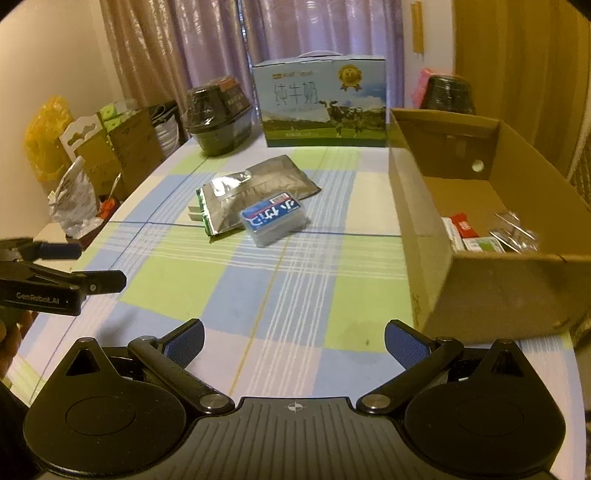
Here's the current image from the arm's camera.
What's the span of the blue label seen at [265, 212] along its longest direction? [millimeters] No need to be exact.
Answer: 75
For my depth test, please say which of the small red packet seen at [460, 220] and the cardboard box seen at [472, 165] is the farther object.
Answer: cardboard box
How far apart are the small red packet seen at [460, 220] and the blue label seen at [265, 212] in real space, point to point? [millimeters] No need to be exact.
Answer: 275
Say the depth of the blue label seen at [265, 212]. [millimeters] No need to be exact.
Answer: 384
